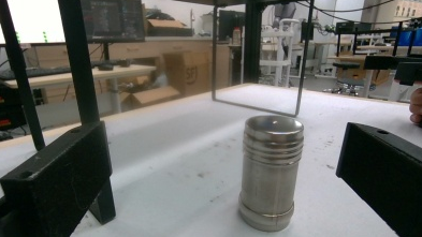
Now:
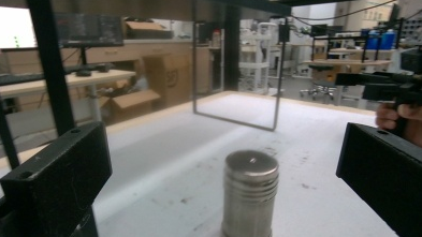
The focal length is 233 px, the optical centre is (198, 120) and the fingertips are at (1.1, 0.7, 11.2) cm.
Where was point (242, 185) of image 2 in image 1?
[264, 146]
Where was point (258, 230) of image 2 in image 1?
[279, 197]
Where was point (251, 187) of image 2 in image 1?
[274, 148]
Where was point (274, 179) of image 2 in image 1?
[299, 141]
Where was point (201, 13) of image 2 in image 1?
out of view
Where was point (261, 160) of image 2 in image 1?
[285, 122]
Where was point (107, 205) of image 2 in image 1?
[123, 176]
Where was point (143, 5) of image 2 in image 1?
out of view
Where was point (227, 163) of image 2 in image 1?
[247, 127]
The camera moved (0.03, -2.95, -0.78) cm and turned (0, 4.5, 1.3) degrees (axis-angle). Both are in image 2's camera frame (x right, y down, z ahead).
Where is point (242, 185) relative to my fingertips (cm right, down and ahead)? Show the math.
Match in image 1: (264, 146)
Lens distortion: small
Corrected for the turn = (264, 146) rotated by (0, -4.5, -1.3) degrees = (245, 144)
Shift in y = 144 − 185 = -41 px
Pixels from centre = 144 − 120 = 24 px
Depth = (focal length × move down − pixels from centre × move ahead) ÷ shift = (233 × (-2.95) − 24 × (-0.78)) ÷ (-41) = (-687.35 − (-18.72)) ÷ (-41) = -668.63 ÷ (-41) = 16.3 cm
Right of the camera = (x − centre x) × depth ÷ focal length = (242 − 198) × 16.3 ÷ 233 = 3.1 cm
Down from the camera = (y − centre y) × depth ÷ focal length = (185 − 120) × 16.3 ÷ 233 = 4.5 cm
From the fingertips = (right, down, depth) − fingertips = (3.1, 4.5, 16.3) − (1.1, 0.7, 11.2) = (2.0, 3.8, 5.1) cm
Between the fingers? no
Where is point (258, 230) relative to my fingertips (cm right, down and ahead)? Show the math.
Match in image 1: (279, 197)
Lens distortion: small
Corrected for the turn = (279, 197) rotated by (0, -4.5, -1.3) degrees = (261, 194)
Shift in y = 194 − 230 = -36 px
Pixels from centre = 194 − 120 = 74 px
Depth = (focal length × move down − pixels from centre × move ahead) ÷ shift = (233 × (-2.95) − 74 × (-0.78)) ÷ (-36) = (-687.35 − (-57.72)) ÷ (-36) = -629.63 ÷ (-36) = 17.5 cm
Right of the camera = (x − centre x) × depth ÷ focal length = (258 − 198) × 17.5 ÷ 233 = 4.5 cm
Down from the camera = (y − centre y) × depth ÷ focal length = (230 − 120) × 17.5 ÷ 233 = 8.3 cm
From the fingertips = (right, down, depth) − fingertips = (4.5, 8.3, 17.5) − (1.1, 0.7, 11.2) = (3.4, 7.6, 6.3) cm
Between the fingers? no
